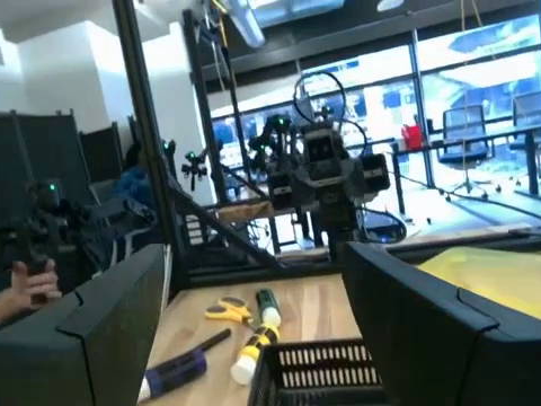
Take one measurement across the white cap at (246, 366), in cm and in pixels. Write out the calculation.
True size ≈ 3.2 cm
Edge pixels: (236, 380), (253, 359)
Apparent size = √((253 − 236)² + (380 − 359)²) = 27 px
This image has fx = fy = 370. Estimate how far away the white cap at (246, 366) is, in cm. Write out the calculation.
Depth = focal length × true size / apparent size = 370 × 3.2 / 27 = 43.9 cm
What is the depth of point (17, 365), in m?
0.043
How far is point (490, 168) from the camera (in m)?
4.327
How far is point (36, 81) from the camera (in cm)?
364.2
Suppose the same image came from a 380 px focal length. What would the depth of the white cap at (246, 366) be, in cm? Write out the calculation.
Depth = focal length × true size / apparent size = 380 × 3.2 / 27 = 45.0 cm
